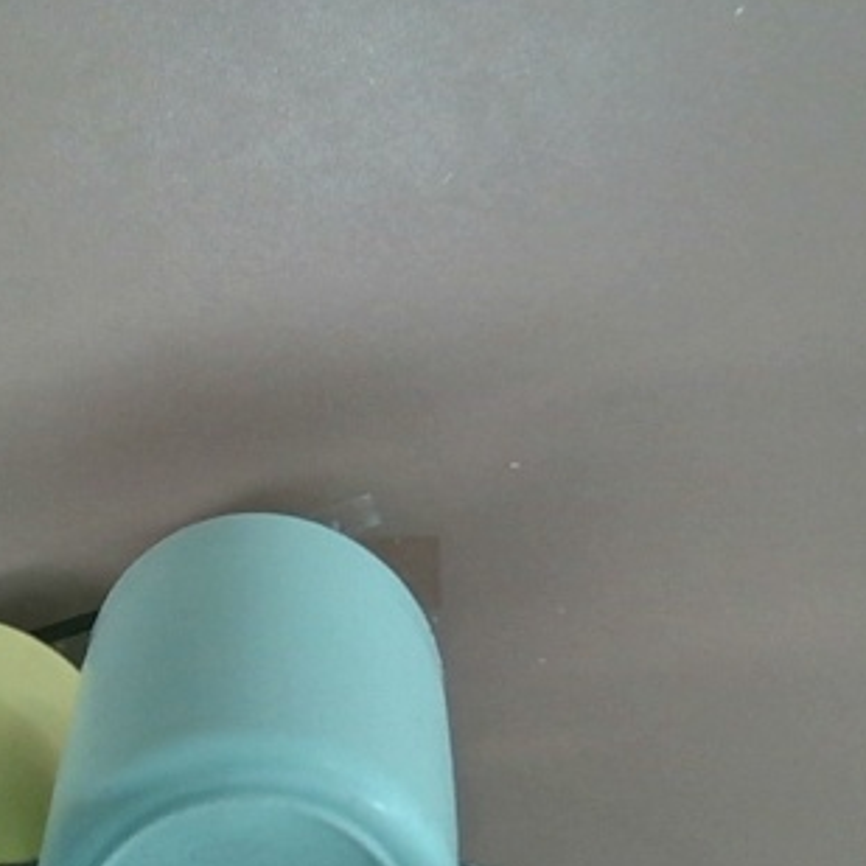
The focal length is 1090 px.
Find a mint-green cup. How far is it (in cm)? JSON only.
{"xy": [250, 847], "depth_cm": 13.9}
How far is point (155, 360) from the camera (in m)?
0.313
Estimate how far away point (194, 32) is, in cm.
29.2
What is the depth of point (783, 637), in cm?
34.6
